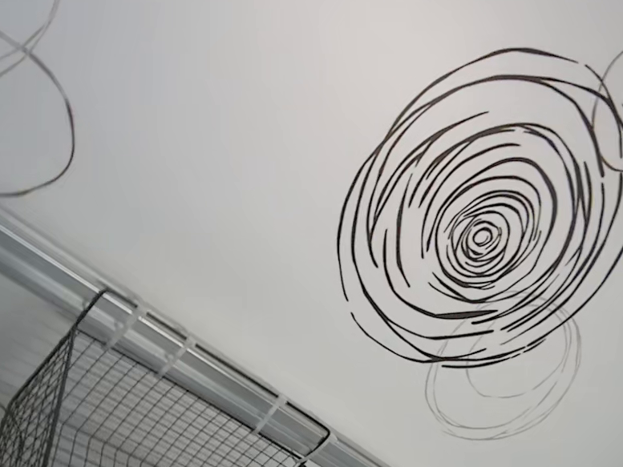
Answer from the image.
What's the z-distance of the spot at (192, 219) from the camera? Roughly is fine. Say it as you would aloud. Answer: four hundred fifty-eight millimetres
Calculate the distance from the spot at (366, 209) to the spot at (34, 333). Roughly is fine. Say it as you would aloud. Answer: three hundred six millimetres
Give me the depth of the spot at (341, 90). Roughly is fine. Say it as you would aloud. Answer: four hundred forty-two millimetres
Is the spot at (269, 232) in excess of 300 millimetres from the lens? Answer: yes
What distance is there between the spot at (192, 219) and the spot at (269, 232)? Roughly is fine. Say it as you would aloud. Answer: sixty-five millimetres
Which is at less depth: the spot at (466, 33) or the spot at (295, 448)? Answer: the spot at (466, 33)
